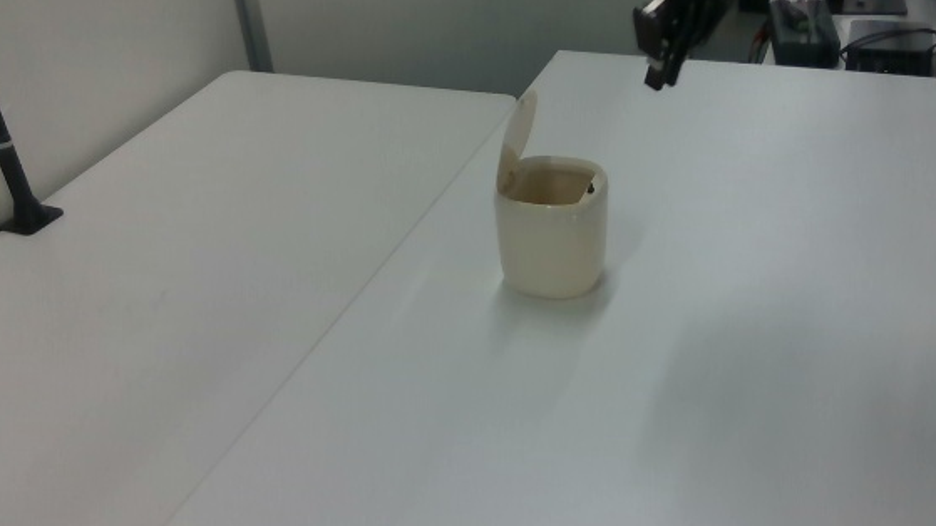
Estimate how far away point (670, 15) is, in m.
1.024
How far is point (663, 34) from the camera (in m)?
1.051
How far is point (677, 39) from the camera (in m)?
1.043
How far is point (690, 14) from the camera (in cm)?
102.6
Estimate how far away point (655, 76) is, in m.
1.078
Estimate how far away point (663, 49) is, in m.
1.056
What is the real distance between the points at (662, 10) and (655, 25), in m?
0.019
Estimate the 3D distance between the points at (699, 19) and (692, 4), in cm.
3.4
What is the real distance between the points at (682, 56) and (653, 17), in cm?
9.5
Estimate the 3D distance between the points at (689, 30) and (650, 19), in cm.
7.6
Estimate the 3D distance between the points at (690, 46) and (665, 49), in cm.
3.8
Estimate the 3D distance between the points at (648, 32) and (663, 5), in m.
0.029
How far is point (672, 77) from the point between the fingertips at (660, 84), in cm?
1.4
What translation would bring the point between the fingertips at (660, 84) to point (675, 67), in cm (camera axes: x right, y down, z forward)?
1.4, -1.5, -1.1
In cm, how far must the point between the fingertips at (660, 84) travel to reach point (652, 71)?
3.2
